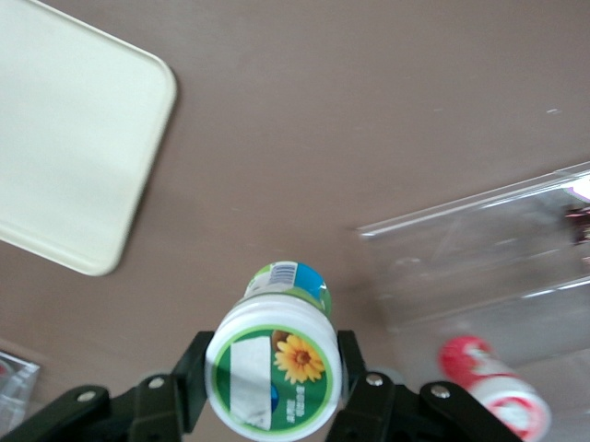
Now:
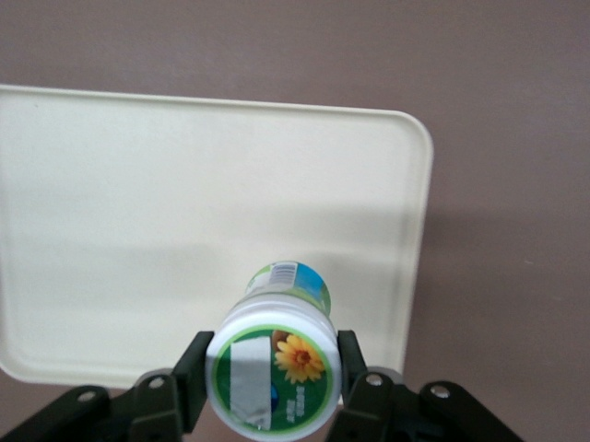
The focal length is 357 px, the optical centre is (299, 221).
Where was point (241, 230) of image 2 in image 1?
[24, 106]
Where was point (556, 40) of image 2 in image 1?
[287, 51]
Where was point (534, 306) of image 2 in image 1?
[231, 246]
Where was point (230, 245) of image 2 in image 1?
[13, 114]
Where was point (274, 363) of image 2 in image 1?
moved
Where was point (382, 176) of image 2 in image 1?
[139, 104]
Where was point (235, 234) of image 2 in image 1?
[19, 107]
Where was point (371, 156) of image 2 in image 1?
[136, 85]
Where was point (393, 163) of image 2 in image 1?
[150, 97]
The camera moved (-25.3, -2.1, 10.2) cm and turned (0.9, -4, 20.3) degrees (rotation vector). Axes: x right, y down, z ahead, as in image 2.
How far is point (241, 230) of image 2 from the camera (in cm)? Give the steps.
In image 1: (24, 106)
Lens distortion: small
Without the rotation = (24, 106) rotated by (-0.9, 4, -20.3) degrees = (42, 210)
Parallax in x = 42 − 241 = -199 px
Pixels from centre = 42 − 299 = -257 px
Depth = (focal length × move right − pixels from centre × move ahead) / parallax = (357 × (-25.3) − (-257) × 10.2) / (-199) = (-9032.1 − (-2621.4)) / (-199) = -6410.7 / (-199) = 32.2 cm
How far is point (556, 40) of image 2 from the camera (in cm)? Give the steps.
In image 1: (287, 51)
Lens distortion: small
Without the rotation = (287, 51) rotated by (-0.9, 4, -20.3) degrees = (255, 69)
Parallax in x = 255 − 556 = -301 px
Pixels from centre = 255 − 299 = -44 px
Depth = (focal length × move right − pixels from centre × move ahead) / parallax = (357 × (-25.3) − (-44) × 10.2) / (-301) = (-9032.1 − (-448.8)) / (-301) = -8583.3 / (-301) = 28.5 cm
